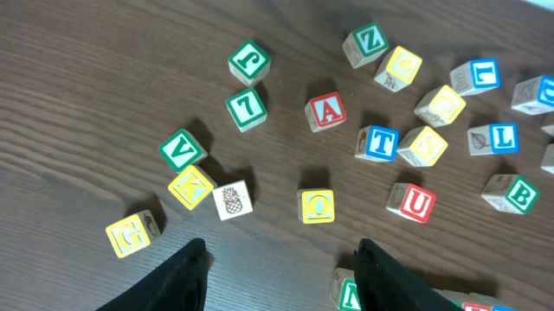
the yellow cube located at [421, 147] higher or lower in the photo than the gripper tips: higher
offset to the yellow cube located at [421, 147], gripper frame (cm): 14.1 right, then 4.2 down, then 18.1 forward
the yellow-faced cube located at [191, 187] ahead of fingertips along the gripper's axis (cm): 14.4
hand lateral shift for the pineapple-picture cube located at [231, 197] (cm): 4.2 left
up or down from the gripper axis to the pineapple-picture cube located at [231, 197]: down
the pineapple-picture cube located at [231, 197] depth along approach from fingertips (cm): 14.2
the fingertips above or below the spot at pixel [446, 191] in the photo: below
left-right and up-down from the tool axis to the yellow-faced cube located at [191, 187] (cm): 7.8 left, then 6.4 down
